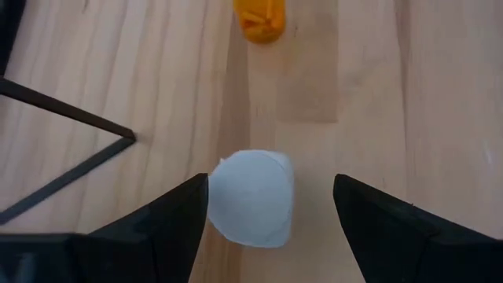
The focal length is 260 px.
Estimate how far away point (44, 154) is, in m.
0.236
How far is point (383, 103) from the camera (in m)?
0.189
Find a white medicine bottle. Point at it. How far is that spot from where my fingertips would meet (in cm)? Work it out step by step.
Where the fingertips would meet: pixel (276, 188), depth ≈ 11.0 cm
White medicine bottle: pixel (251, 198), depth ≈ 10.9 cm
Forward = object depth - fingertip depth = 10.9 - 11.0 = -0.1 cm
Right of the fingertips ≈ -1.1 cm
Down from the fingertips ≈ 0.4 cm
Straight-line distance = sqrt(forward^2 + right^2 + down^2) = sqrt((-0.1)^2 + (-1.1)^2 + 0.4^2) = 1.2 cm
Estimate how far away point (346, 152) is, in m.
0.187
